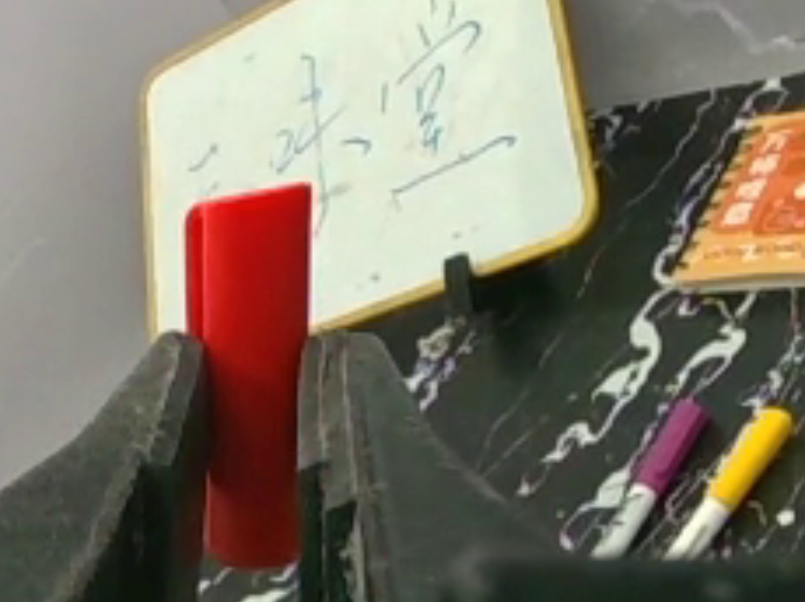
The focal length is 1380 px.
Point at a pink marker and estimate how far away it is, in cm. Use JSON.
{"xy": [670, 449], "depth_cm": 50.8}
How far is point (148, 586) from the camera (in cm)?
7.8
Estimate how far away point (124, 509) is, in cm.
9.2
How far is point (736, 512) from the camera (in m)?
0.48
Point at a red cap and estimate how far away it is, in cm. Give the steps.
Position in the image: (243, 239)
Endpoints: (248, 194), (248, 565)
Size in the image = 565 - 194 = 371 px
Physical size ~ 3.8 cm
Depth = focal length * physical size / size in the image = 1380 * 3.8 / 371 = 14.1 cm
